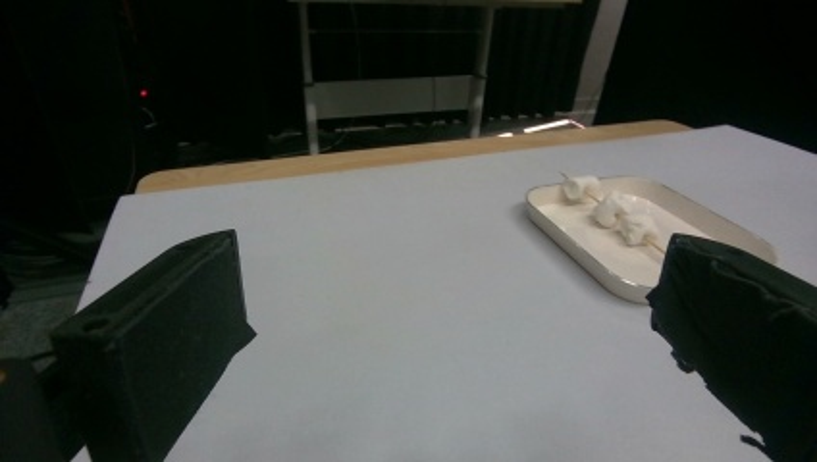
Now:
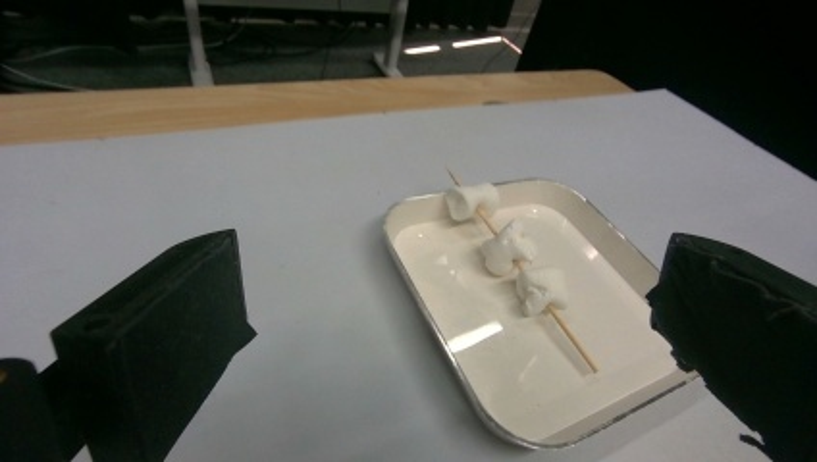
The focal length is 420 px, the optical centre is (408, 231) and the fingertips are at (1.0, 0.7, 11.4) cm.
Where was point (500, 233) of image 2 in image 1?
[603, 200]
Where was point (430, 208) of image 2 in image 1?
[553, 194]
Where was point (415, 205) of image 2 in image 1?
[543, 190]
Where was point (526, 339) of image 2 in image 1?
[633, 258]
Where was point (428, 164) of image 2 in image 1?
[543, 177]
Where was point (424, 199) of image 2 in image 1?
[549, 187]
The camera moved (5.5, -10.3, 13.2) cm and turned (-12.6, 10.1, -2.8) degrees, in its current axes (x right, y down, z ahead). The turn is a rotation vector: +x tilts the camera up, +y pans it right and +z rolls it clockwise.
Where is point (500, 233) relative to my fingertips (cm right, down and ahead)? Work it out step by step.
Same point in image 1: (603, 200)
Lens distortion: small
Without the rotation = (603, 200) rotated by (12.6, -10.1, 2.8) degrees = (528, 117)
Shift in y = 117 - 233 = -116 px
Pixels from centre = 117 - 231 = -114 px
Depth = (focal length * move down - pixels from centre * move ahead) / shift = (420 * (-10.3) - (-114) * 13.2) / (-116) = (-4326 - (-1504.8)) / (-116) = -2821.2 / (-116) = 24.3 cm
Right of the camera = (x - centre x) * depth / focal length = (500 - 408) * 24.3 / 420 = 5.3 cm
Down from the camera = (y - centre y) * depth / focal length = (233 - 231) * 24.3 / 420 = 0.1 cm
From the fingertips = (right, down, depth) - fingertips = (5.3, 0.1, 24.3) - (1.0, 0.7, 11.4) = (4.3, -0.6, 12.9) cm
If I closed now, would that point be between the fingertips? no
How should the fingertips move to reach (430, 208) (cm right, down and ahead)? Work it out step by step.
Same point in image 1: (553, 194)
Lens distortion: small
Without the rotation = (553, 194) rotated by (12.6, -10.1, 2.8) degrees = (482, 107)
Shift in y = 107 - 208 = -101 px
Pixels from centre = 107 - 231 = -124 px
Depth = (focal length * move down - pixels from centre * move ahead) / shift = (420 * (-10.3) - (-124) * 13.2) / (-101) = (-4326 - (-1636.8)) / (-101) = -2689.2 / (-101) = 26.6 cm
Right of the camera = (x - centre x) * depth / focal length = (430 - 408) * 26.6 / 420 = 1.4 cm
Down from the camera = (y - centre y) * depth / focal length = (208 - 231) * 26.6 / 420 = -1.5 cm
From the fingertips = (right, down, depth) - fingertips = (1.4, -1.5, 26.6) - (1.0, 0.7, 11.4) = (0.4, -2.2, 15.2) cm
If I closed now, would that point be between the fingertips? no
